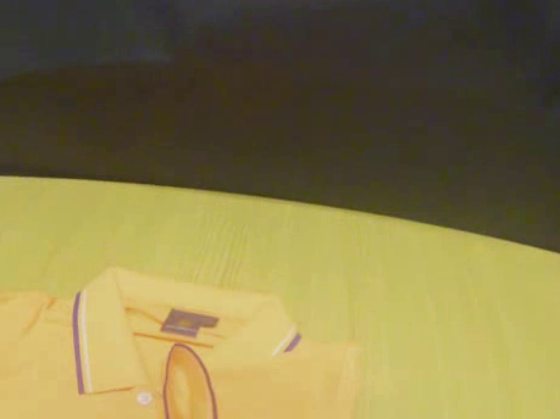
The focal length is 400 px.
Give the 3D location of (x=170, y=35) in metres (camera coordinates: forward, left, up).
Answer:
(0.336, 0.091, 0.196)

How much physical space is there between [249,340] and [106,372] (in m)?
0.108

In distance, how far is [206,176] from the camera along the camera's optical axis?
0.462 metres

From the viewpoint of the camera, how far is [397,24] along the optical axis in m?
0.315

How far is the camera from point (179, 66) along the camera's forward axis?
36.0 centimetres

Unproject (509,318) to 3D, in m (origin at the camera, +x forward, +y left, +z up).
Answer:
(0.348, -0.250, -0.109)

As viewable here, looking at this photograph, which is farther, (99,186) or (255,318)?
(99,186)

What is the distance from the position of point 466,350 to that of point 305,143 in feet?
0.918

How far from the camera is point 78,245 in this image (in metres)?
0.358

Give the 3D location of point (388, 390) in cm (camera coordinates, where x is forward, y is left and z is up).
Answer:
(25.5, -8.9, -14.4)

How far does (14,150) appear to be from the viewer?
0.442m

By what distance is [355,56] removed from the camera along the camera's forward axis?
34.3cm

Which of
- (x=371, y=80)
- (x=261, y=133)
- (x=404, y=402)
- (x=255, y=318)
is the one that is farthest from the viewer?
(x=261, y=133)

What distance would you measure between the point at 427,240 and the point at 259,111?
252 millimetres

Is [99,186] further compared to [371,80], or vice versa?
[99,186]

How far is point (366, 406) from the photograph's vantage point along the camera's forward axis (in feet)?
0.789

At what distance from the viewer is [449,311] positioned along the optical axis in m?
0.347

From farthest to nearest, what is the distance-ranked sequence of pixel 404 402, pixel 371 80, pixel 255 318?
1. pixel 371 80
2. pixel 255 318
3. pixel 404 402

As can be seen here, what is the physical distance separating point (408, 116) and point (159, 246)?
297 millimetres

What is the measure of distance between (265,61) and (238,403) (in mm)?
330

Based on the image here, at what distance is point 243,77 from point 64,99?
206mm

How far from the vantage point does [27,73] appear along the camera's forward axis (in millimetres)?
360
